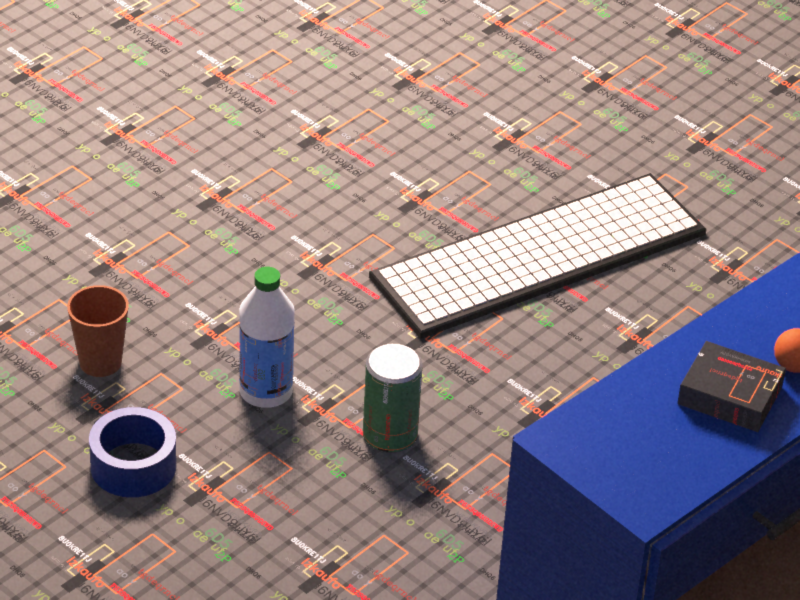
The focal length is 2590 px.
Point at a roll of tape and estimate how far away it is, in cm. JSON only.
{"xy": [132, 432], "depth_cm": 305.3}
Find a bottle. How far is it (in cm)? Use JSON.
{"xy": [266, 342], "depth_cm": 304.8}
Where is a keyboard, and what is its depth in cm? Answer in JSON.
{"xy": [535, 255], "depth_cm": 332.3}
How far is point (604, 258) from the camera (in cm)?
332.6
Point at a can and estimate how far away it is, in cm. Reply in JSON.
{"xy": [392, 398], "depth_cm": 300.6}
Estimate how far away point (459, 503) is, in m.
3.016
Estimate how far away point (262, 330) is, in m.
3.035
